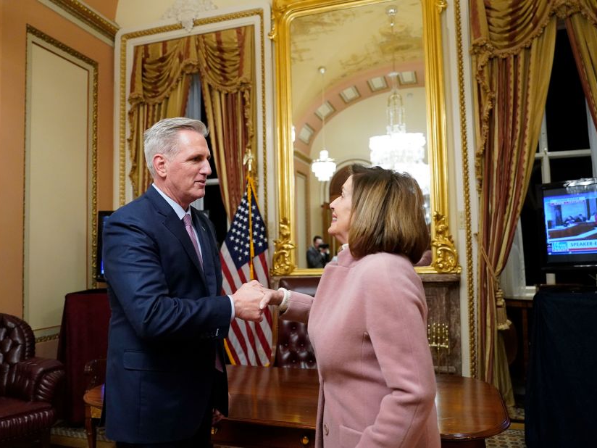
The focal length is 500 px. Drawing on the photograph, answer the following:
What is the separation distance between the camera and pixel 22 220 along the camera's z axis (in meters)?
4.19

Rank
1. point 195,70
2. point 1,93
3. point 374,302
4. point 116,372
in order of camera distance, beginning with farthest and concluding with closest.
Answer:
point 195,70 → point 1,93 → point 116,372 → point 374,302

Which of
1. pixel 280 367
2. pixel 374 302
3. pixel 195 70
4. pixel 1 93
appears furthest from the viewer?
pixel 195 70

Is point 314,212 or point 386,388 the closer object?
point 386,388

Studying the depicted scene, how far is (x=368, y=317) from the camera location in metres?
1.23

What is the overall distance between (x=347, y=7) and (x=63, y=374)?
12.8 feet

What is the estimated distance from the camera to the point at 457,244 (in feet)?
14.0

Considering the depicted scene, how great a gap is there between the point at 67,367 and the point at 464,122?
3869mm

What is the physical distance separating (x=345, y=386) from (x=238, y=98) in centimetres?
401

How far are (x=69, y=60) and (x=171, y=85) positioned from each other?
0.96 meters

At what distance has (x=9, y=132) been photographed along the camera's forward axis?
4100 mm

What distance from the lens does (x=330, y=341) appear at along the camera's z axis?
51.4 inches

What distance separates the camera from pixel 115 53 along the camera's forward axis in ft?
17.7

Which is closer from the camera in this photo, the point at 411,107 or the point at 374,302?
the point at 374,302

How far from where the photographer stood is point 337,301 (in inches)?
54.8

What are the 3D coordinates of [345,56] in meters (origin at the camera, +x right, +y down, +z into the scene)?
(0.45, -1.58, 4.72)

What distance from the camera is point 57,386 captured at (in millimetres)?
3418

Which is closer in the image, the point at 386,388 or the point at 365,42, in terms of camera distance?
the point at 386,388

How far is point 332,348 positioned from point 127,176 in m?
4.45

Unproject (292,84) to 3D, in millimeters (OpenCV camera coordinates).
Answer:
(-59, -1325, 4773)

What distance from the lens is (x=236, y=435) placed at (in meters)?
2.08

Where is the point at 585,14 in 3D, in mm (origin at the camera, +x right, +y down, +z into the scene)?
(2276, -1662, 3985)

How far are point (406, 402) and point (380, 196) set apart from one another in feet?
1.72
